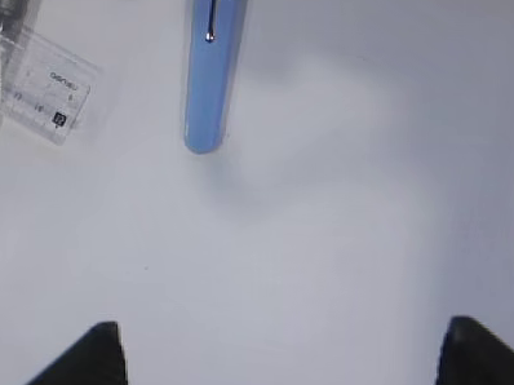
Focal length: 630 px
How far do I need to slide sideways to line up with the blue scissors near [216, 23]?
2.3 cm to the left
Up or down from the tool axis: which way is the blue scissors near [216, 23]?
up
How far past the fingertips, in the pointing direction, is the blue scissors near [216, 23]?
17.9 cm
